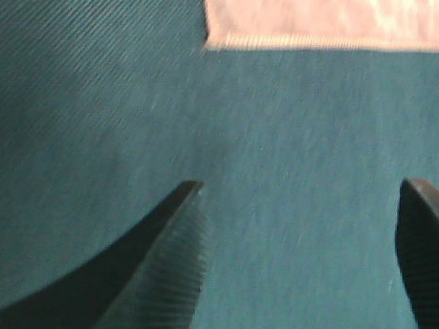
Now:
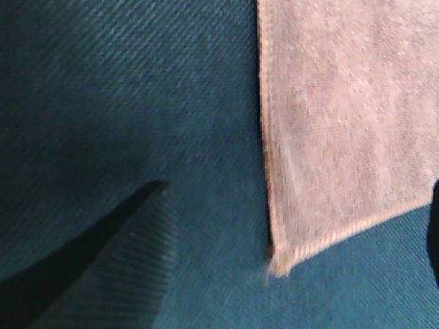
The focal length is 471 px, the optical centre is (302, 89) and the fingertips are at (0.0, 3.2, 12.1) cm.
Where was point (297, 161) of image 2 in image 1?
out of view
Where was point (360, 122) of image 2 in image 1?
out of view
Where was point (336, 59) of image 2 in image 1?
out of view
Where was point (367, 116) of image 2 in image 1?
out of view
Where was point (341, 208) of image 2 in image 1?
[266, 20]
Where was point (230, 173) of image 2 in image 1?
out of view
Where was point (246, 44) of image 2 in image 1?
out of view
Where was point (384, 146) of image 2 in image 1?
out of view
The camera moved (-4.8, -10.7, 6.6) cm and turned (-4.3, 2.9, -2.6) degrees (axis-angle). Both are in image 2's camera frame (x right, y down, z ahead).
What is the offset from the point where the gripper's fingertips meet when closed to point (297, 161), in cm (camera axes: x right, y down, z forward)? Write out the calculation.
In image 1: out of view, so can't triangulate
Depth: about 17.7 cm
Right of the camera = (x - centre x) * depth / focal length = (297 - 302) * 17.7 / 471 = -0.2 cm
Down from the camera = (y - centre y) * depth / focal length = (161 - 89) * 17.7 / 471 = 2.7 cm
From the fingertips = (right, down, depth) - fingertips = (-0.2, 2.7, 17.7) - (0.0, 3.2, 12.1) = (-0.2, -0.5, 5.6) cm
Between the fingers? no
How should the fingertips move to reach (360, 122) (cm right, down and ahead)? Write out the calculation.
In image 1: out of view, so can't triangulate
Depth: about 20.0 cm
Right of the camera = (x - centre x) * depth / focal length = (360 - 302) * 20.0 / 471 = 2.5 cm
Down from the camera = (y - centre y) * depth / focal length = (122 - 89) * 20.0 / 471 = 1.4 cm
From the fingertips = (right, down, depth) - fingertips = (2.5, 1.4, 20.0) - (0.0, 3.2, 12.1) = (2.5, -1.8, 7.9) cm
Between the fingers? no
